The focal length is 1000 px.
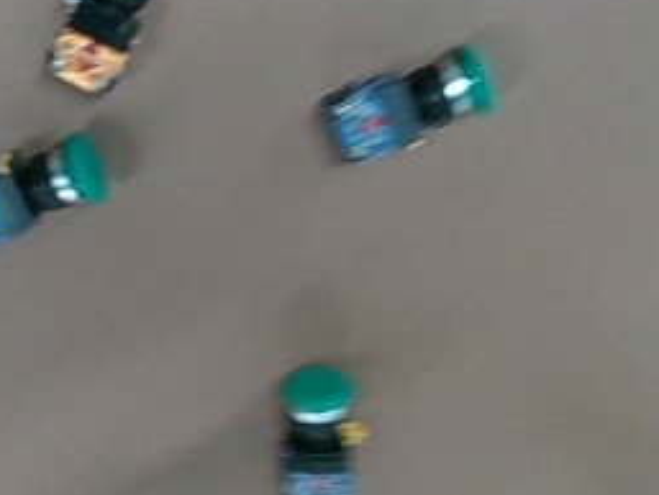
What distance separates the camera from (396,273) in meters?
0.560

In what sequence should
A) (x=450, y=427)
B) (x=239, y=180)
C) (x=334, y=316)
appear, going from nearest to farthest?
(x=239, y=180), (x=334, y=316), (x=450, y=427)

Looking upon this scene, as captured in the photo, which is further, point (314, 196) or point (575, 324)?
point (575, 324)

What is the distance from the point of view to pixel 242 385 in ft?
1.874

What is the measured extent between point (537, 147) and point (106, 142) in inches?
8.98

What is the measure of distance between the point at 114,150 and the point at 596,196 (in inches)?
10.27

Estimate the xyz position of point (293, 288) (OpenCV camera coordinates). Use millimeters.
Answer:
(-21, 22, 554)

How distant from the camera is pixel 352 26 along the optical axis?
505 millimetres

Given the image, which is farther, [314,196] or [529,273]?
[529,273]

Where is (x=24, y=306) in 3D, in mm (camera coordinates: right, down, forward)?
(-168, 33, 533)

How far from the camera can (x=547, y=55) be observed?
527 mm

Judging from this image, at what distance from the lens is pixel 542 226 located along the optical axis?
563 mm

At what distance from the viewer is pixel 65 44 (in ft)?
1.508

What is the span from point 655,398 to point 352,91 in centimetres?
26.7

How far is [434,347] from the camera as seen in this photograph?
1.906 ft

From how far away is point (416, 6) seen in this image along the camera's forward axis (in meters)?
0.506

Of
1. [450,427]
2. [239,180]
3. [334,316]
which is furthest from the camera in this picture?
[450,427]

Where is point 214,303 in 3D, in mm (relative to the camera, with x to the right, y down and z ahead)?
(-64, 31, 550)

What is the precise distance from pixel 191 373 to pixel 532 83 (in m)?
0.243

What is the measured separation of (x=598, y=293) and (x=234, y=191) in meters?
0.214

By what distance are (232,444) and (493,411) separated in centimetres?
15.3

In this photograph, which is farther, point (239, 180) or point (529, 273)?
point (529, 273)

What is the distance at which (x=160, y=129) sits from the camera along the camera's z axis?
508 millimetres
